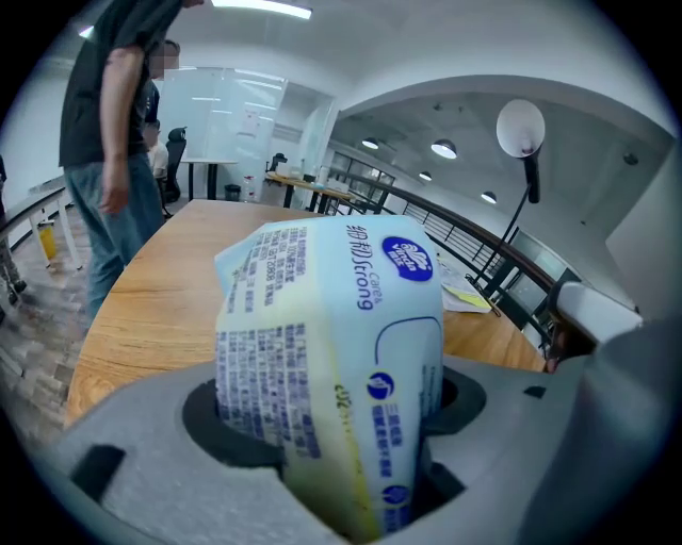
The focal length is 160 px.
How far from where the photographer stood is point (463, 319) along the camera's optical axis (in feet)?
1.060

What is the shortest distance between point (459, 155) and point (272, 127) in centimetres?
537.8

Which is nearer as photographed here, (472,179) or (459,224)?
(459,224)

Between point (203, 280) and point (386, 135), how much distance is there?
6705 millimetres

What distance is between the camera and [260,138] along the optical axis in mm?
2239

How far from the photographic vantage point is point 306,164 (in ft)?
10.683

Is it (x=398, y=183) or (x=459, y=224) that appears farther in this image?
(x=398, y=183)

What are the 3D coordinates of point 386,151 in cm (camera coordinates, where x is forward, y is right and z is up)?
(484.9, 160.4, 424.9)

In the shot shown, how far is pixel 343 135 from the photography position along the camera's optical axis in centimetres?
467.3

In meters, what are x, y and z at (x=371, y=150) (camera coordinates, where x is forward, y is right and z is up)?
(5.270, 1.158, 4.614)

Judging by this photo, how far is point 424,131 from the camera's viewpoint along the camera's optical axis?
356.5 centimetres

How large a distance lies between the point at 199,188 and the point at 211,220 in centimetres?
333.9

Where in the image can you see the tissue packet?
(319, 318)

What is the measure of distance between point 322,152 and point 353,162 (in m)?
3.782

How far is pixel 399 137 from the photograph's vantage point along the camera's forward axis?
4488 millimetres

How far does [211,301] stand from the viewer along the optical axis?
178mm

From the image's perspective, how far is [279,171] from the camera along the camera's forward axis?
4.156 ft

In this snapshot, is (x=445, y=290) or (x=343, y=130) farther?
(x=343, y=130)
